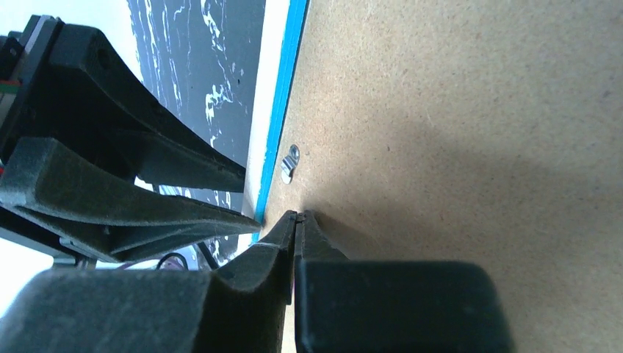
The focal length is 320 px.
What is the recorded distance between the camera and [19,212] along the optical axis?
101 millimetres

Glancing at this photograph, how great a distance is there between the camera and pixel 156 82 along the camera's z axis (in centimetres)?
37.6

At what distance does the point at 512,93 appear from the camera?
0.224 ft

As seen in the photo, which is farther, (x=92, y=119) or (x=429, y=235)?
(x=92, y=119)

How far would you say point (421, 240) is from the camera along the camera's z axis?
0.325ft

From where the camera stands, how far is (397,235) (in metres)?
0.11

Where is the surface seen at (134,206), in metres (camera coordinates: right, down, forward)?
(-0.074, 0.011, 0.132)

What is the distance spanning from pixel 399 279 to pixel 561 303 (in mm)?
65

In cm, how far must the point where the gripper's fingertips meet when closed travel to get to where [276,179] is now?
3.0

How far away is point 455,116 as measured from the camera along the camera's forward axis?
80 millimetres

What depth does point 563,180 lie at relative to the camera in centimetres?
6.6

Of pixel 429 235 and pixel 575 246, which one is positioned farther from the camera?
pixel 429 235

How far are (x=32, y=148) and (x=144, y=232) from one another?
73 millimetres

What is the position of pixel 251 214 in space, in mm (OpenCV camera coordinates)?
(-37, 21, 195)

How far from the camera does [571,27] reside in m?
0.06

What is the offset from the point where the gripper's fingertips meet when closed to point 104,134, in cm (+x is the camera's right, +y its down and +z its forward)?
(-9.1, -3.9, 0.1)

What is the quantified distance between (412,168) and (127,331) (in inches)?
3.25

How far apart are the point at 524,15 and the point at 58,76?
14.8 cm

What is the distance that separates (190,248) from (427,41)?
17.29 inches

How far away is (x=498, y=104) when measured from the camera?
7.1cm

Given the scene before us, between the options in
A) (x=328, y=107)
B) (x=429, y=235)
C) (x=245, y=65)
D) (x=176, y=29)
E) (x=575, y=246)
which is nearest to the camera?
(x=575, y=246)

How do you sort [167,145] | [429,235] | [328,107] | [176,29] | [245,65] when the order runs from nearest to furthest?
[429,235]
[328,107]
[167,145]
[245,65]
[176,29]

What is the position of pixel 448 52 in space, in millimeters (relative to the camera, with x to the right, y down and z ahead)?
(33, -31, 77)

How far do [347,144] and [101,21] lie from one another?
435mm

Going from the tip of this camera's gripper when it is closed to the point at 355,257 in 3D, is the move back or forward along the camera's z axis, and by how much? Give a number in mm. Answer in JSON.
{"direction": "back", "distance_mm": 20}

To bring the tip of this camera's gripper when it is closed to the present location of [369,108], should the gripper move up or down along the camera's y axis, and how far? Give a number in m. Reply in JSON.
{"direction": "up", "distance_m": 0.041}
